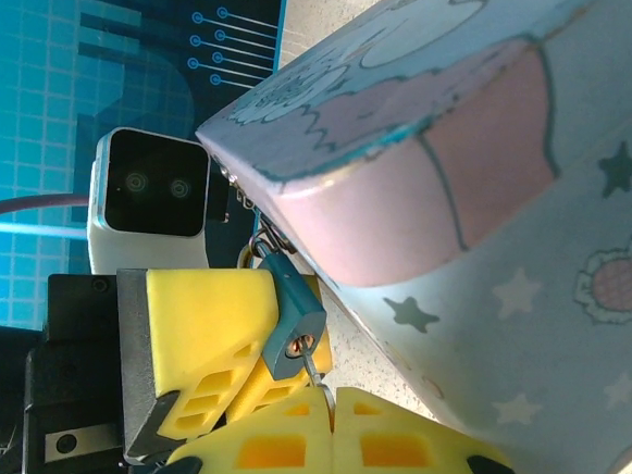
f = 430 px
Can you tell how far the surface at x=150, y=170 is from the camera?
[a] 8.8 cm [b] 17.6 cm [c] 12.5 cm
Answer: b
hey which is further back, the surface at x=107, y=21 or the surface at x=306, y=300
[a] the surface at x=306, y=300 [b] the surface at x=107, y=21
Answer: b
In this picture, how far from the camera is the surface at x=546, y=254?
[a] 16.1 cm [b] 9.8 cm [c] 3.6 cm [d] 6.0 cm
Answer: d
What's the depth of the surface at x=161, y=251 in this frame?
[a] 10.5 cm [b] 18.2 cm [c] 55.3 cm [d] 31.8 cm
Answer: b
I'd like the distance from the camera to the surface at x=60, y=225.
[a] 70.2 cm [b] 108.7 cm [c] 29.4 cm [d] 45.4 cm
Answer: a
Depth estimate for the surface at x=215, y=277, please.
[a] 11.0 cm [b] 22.4 cm
Answer: a
